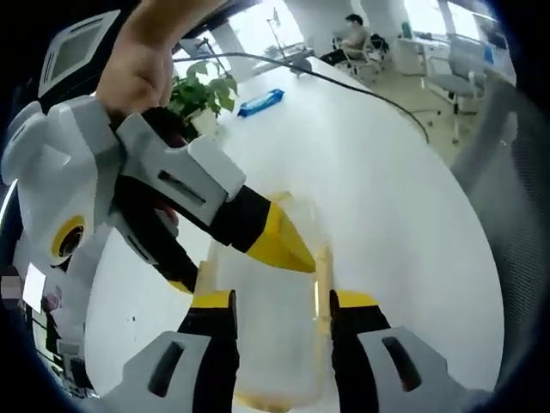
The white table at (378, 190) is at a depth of 21.5 centimetres.
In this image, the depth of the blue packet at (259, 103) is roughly 56.9 centimetres.
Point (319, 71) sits 71.0 centimetres from the camera.
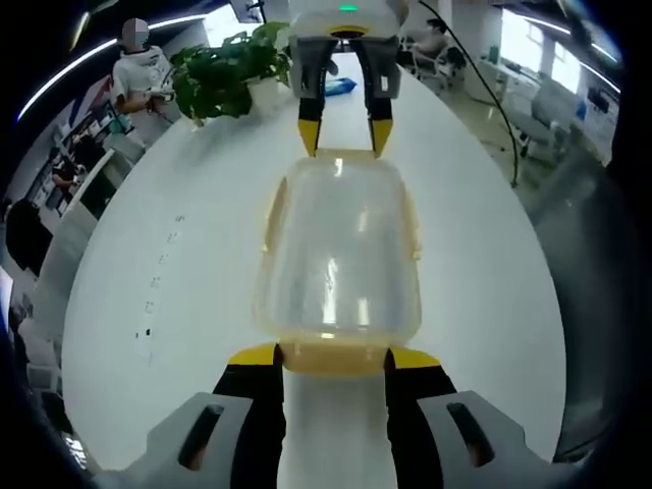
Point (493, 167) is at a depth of 31.0 centimetres.
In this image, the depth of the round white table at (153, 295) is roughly 24.3 centimetres.
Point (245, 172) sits 36.3 centimetres from the camera.
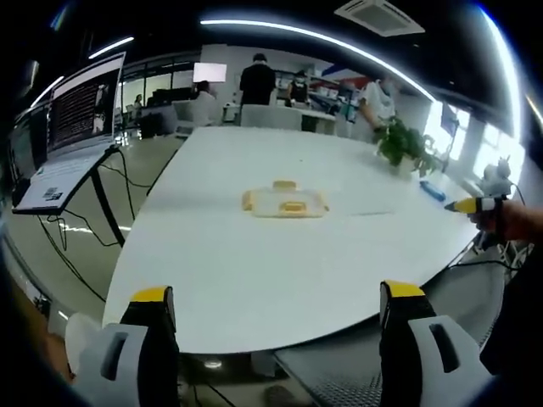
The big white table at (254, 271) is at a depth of 27.2 centimetres.
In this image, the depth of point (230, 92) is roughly 387.2 centimetres.
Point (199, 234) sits 31.9 centimetres from the camera.
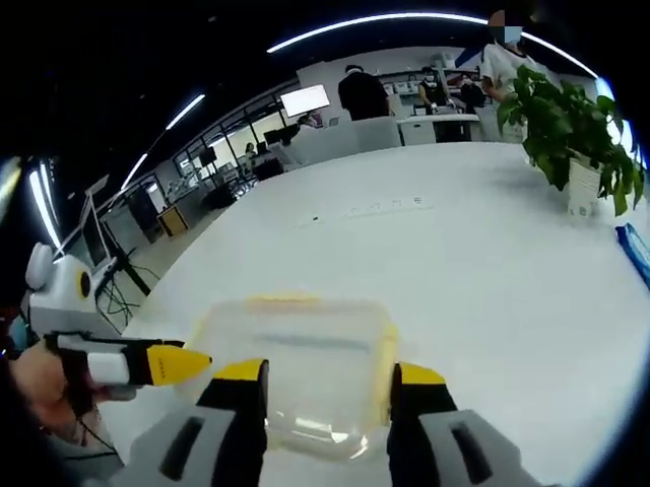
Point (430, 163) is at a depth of 53.7 centimetres.
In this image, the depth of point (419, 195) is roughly 39.5 centimetres.
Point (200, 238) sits 62.3 centimetres from the camera.
